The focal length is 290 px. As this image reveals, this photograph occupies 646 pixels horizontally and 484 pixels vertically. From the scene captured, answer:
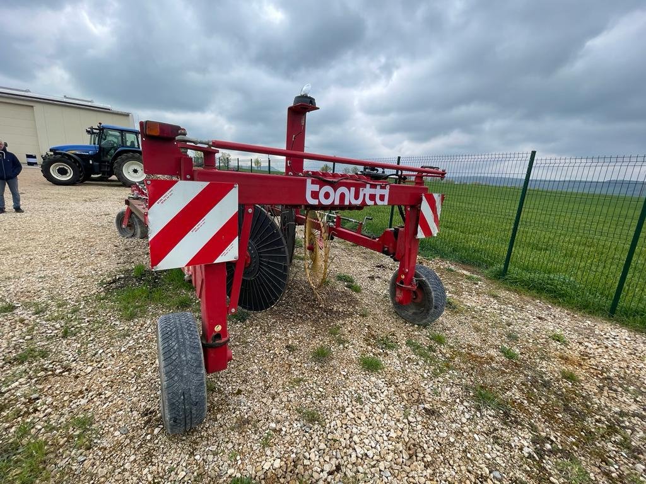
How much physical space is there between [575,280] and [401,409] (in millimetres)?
4170

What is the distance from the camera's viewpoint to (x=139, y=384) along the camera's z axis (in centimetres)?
220

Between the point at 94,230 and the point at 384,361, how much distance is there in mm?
6285

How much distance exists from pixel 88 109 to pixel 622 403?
113ft

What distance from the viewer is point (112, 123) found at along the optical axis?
2584 centimetres

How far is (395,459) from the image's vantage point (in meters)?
1.77

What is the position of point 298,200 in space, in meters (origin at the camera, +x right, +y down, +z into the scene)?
(-0.17, -0.28, 2.01)

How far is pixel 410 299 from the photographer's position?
3.15 metres

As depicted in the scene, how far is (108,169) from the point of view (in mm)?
12617

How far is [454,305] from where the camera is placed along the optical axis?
383cm

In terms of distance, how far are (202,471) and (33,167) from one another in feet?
96.6

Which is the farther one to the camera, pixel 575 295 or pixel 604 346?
pixel 575 295

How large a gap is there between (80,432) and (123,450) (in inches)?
13.2

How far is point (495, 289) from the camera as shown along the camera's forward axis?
4508 mm

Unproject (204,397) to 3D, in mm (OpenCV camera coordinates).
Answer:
(-693, 911, 1714)

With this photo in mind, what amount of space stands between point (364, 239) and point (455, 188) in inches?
182

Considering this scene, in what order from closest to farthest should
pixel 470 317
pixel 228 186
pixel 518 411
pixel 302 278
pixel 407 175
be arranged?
pixel 228 186
pixel 518 411
pixel 407 175
pixel 470 317
pixel 302 278

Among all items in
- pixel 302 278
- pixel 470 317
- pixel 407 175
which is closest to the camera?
pixel 407 175

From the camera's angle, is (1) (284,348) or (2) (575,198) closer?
(1) (284,348)

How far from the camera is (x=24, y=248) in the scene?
4727 mm

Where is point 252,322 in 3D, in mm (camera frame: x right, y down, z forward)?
(-750, 857, 3094)

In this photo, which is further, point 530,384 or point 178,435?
point 530,384

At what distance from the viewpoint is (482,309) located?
3803 mm
